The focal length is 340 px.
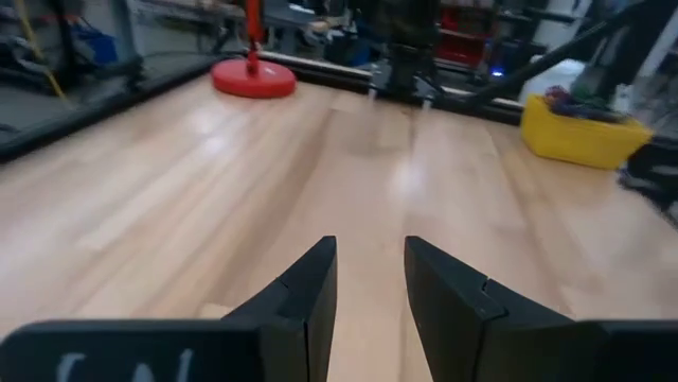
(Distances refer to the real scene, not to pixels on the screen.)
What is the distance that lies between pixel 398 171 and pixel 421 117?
0.229m

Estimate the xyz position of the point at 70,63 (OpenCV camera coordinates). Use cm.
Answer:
(-200.7, -96.7, 250.6)

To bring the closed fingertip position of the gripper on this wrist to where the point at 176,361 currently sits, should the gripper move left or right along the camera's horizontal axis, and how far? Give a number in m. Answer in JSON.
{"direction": "left", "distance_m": 0.028}

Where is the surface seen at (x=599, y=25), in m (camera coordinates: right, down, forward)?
(0.425, -0.278, 0.561)

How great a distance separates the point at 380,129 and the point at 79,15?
121.00 inches

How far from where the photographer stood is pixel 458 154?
50.8 centimetres

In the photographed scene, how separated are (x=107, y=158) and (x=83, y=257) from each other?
153mm

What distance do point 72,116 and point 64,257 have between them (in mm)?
234

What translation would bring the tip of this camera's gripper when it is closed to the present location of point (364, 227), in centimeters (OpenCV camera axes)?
(1.2, 1.3, 21.9)

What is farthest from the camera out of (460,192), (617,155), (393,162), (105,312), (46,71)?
(46,71)

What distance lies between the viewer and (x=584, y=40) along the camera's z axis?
1.889 ft

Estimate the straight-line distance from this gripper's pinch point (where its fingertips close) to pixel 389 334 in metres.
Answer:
0.148

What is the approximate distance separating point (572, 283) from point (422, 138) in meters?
0.300

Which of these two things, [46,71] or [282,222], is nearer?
[282,222]

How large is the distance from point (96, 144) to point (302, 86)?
0.381 metres

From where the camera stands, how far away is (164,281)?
0.799ft

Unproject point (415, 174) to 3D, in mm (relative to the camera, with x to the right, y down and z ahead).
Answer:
(93, -25, 433)

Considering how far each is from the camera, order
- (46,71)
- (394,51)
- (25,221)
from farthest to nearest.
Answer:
(46,71) → (394,51) → (25,221)

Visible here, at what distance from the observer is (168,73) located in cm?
55.7

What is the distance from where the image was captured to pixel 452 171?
0.458 meters

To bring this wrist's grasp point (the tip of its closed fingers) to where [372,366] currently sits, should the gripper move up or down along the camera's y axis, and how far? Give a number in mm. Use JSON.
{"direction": "down", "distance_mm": 89}

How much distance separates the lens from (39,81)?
2400 millimetres

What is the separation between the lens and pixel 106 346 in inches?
1.40

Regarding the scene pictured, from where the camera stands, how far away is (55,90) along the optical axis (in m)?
2.422

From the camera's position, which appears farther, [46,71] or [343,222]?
[46,71]

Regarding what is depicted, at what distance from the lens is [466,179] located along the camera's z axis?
1.452 feet
